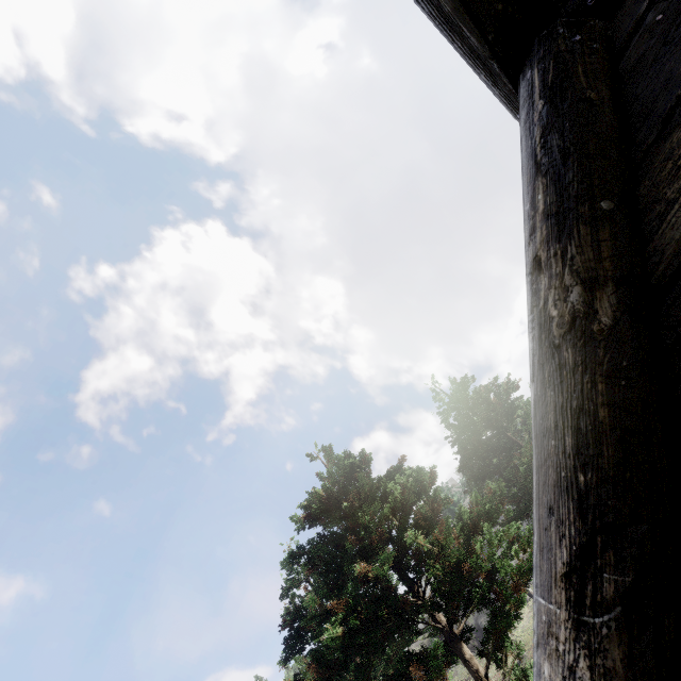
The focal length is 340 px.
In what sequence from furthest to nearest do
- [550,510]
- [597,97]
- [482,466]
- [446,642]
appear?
[482,466], [446,642], [597,97], [550,510]

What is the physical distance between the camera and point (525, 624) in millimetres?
28453

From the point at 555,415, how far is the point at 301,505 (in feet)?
27.6

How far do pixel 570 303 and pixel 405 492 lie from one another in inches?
282

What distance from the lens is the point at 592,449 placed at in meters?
1.07

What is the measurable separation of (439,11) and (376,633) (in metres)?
7.62

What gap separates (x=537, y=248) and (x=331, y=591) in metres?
8.44

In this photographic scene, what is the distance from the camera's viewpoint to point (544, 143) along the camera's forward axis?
4.73 feet

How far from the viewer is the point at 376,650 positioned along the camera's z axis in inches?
273

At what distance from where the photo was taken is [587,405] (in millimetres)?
1100

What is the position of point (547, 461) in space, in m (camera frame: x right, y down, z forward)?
(0.73, 0.43, 1.20)

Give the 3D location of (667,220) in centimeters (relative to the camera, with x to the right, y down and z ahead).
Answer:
(116, -42, 121)

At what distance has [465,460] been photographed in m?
17.3

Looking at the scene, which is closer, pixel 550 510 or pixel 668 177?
pixel 550 510

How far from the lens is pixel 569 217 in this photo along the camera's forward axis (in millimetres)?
1285

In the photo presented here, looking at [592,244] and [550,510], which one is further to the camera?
[592,244]

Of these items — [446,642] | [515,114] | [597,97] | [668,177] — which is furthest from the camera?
[446,642]

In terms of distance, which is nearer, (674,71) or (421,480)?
(674,71)

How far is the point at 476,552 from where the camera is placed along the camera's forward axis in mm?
6191

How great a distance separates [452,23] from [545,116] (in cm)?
65

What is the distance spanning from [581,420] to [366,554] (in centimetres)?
670

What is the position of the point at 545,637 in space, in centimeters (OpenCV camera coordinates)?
(67, 97, 111)

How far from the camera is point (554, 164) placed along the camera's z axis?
1383 mm
